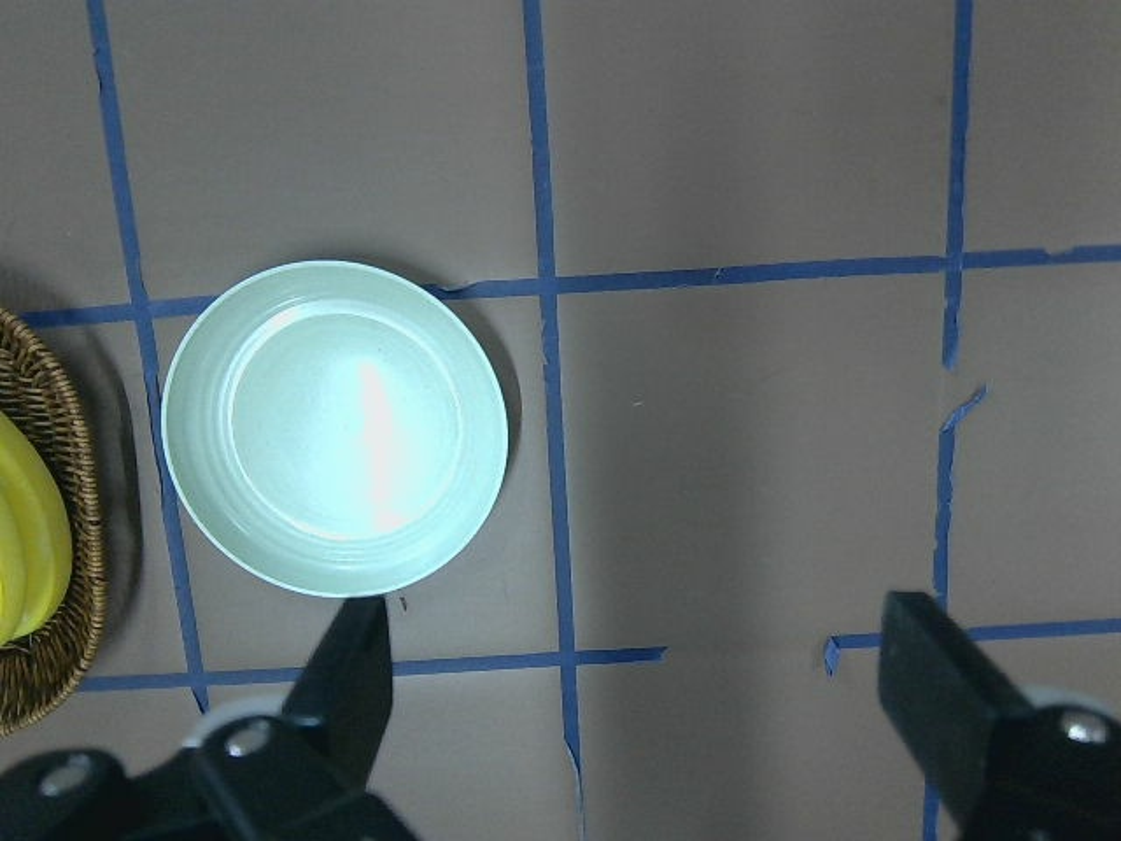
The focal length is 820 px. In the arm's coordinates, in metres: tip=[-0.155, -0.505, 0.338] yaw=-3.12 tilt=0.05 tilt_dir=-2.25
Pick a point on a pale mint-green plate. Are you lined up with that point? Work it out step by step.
Pale mint-green plate: at (333, 419)
Going straight down, the gripper lands at: (589, 388)
Error right in the picture ≈ -0.152 m
Error up in the picture ≈ -0.015 m
Picture right, in the arm's axes = (cos(yaw), sin(yaw)) = (cos(-3.12), sin(-3.12)) = (-1.000, -0.022)
Picture up, in the arm's axes = (-sin(yaw), cos(yaw)) = (0.022, -1.000)
Move = error right * picture right + error up * picture up = -0.152 * (-1.000, -0.022) + (-0.015) * (0.022, -1.000) = (0.152, 0.018) m
Target = tip + move = (-0.155, -0.505) + (0.152, 0.018) = (-0.003, -0.487) m
Length of the move = sqrt(0.152^2 + 0.018^2) = 0.153 m
Lined up (within 0.02 m)? 0.153 >= 0.02, so no
